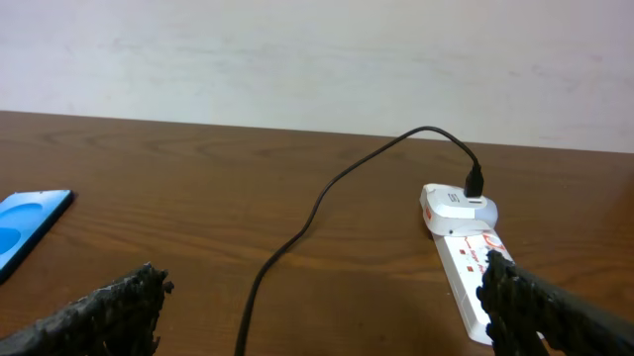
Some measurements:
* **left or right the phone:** left
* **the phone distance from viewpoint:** 36.8 centimeters
